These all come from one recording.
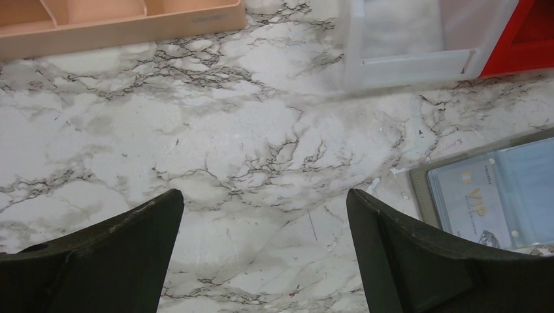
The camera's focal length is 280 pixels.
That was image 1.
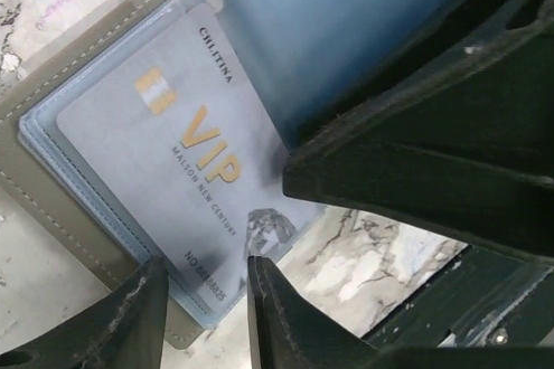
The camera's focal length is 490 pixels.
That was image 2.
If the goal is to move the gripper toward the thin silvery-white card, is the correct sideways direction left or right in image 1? right
